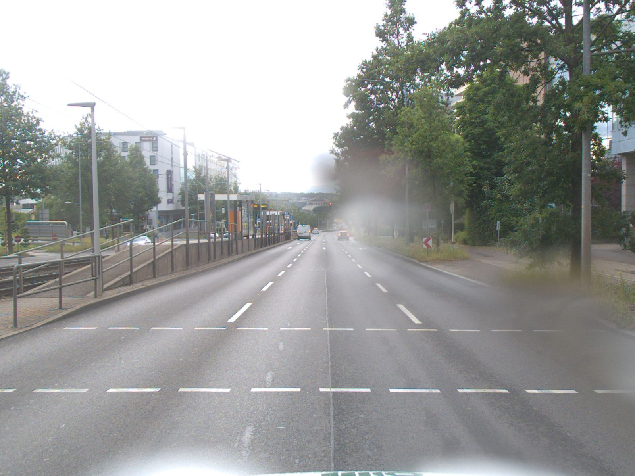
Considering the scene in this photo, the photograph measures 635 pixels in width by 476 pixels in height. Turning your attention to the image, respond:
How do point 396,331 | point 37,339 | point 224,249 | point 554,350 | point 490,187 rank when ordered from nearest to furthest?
point 554,350 → point 37,339 → point 396,331 → point 224,249 → point 490,187

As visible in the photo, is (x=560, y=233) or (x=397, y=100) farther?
(x=397, y=100)

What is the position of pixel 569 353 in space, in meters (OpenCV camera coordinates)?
(3.31, 1.44, 8.31)

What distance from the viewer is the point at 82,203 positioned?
7185 centimetres

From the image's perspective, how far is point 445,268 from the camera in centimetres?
2754

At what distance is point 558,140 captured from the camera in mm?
16302

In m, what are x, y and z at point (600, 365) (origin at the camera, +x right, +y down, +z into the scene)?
(3.37, 1.45, 7.54)

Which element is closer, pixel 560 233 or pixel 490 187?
pixel 560 233

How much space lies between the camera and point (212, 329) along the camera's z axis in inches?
405

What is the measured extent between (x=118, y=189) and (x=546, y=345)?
2980 inches

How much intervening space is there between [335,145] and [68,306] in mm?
35768

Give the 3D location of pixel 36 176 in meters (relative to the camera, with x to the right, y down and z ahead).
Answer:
(-21.47, -4.51, 49.75)

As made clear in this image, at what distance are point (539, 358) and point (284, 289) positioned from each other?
10.1 metres

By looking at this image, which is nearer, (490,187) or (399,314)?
(399,314)

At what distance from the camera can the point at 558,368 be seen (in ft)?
24.5

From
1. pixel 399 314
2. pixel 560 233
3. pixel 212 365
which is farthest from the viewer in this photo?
pixel 560 233

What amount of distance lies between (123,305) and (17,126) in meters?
42.8

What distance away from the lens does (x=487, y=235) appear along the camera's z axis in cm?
4983

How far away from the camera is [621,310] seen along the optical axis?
1138 cm

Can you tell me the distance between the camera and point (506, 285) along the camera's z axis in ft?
58.8

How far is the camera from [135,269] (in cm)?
1808

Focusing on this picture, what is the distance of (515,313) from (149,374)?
26.1ft

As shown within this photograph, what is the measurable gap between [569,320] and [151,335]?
24.0 feet
